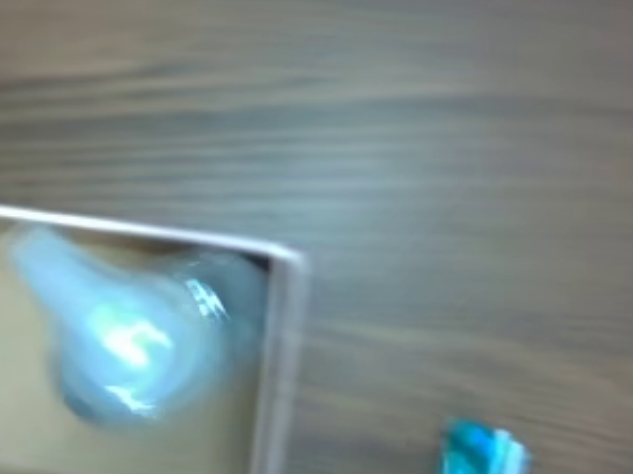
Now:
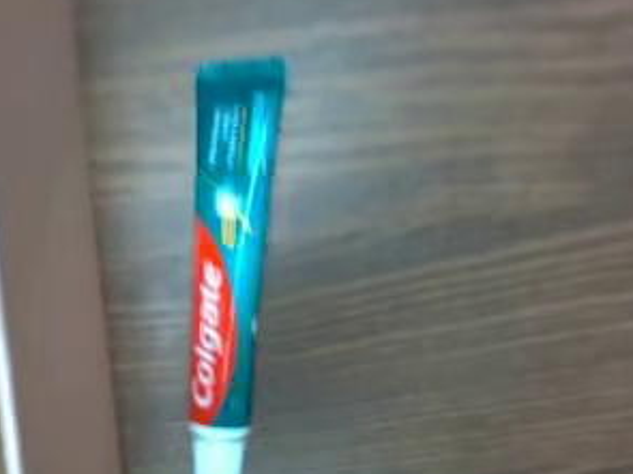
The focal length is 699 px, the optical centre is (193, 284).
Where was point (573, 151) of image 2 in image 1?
[620, 472]
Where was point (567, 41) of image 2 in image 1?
[632, 393]
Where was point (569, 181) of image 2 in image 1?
out of view
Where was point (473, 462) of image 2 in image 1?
out of view
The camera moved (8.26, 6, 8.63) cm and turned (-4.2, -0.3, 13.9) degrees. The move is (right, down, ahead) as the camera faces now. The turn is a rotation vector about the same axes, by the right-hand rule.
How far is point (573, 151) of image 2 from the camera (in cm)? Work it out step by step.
Match in image 1: (620, 472)
Lens distortion: small
Without the rotation = (620, 472) rotated by (4.2, 0.3, -13.9) degrees = (646, 312)
Parallax in y = 312 - 151 = 161 px
Pixels from centre = 312 - 284 = 28 px
Depth = (focal length × move down - pixels from centre × move ahead) / parallax = (699 × 6 - 28 × 8.63) / 161 = (4194 - 241.64) / 161 = 3952.36 / 161 = 24.5 cm
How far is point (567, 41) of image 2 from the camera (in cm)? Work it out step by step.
Match in image 1: (632, 393)
Lens distortion: small
Without the rotation = (632, 393) rotated by (4.2, 0.3, -13.9) degrees = (643, 233)
Parallax in y = 233 - 41 = 192 px
Pixels from centre = 233 - 284 = -51 px
Depth = (focal length × move down - pixels from centre × move ahead) / parallax = (699 × 6 - (-51) × 8.63) / 192 = (4194 - (-440.13)) / 192 = 4634.13 / 192 = 24.1 cm
